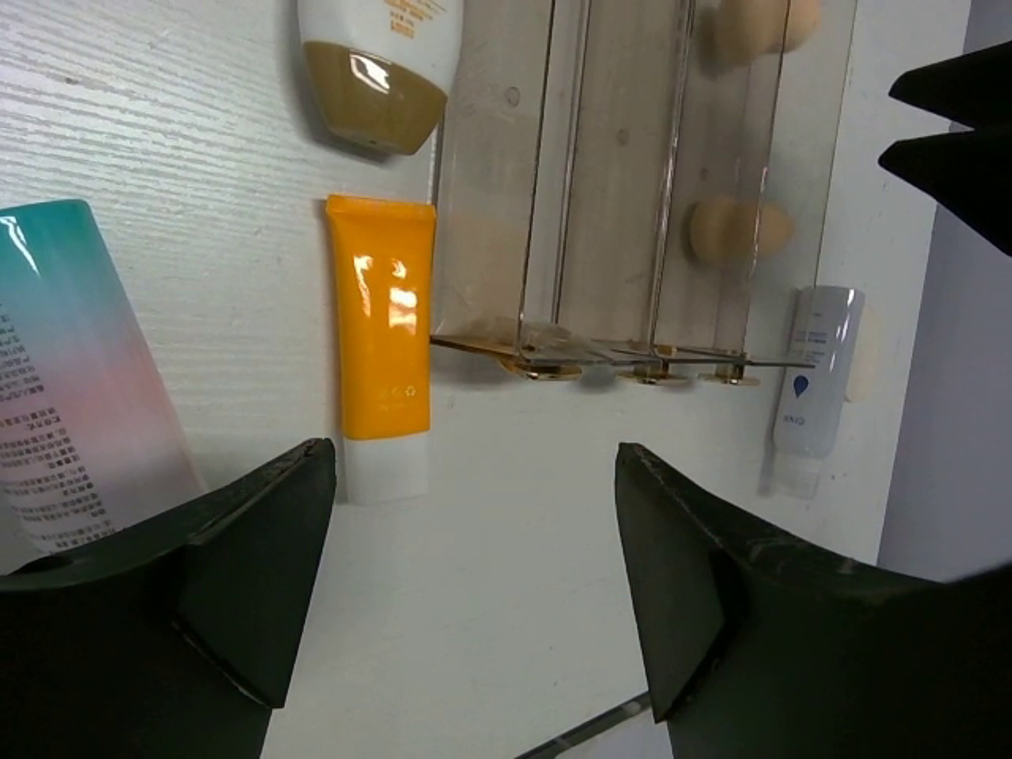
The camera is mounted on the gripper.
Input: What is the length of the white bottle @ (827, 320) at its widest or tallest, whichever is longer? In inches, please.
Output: 6.3 inches
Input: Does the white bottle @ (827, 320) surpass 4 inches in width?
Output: no
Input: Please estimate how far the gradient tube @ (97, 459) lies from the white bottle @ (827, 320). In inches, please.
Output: 18.5 inches
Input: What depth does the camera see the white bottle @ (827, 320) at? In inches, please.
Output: 18.1 inches
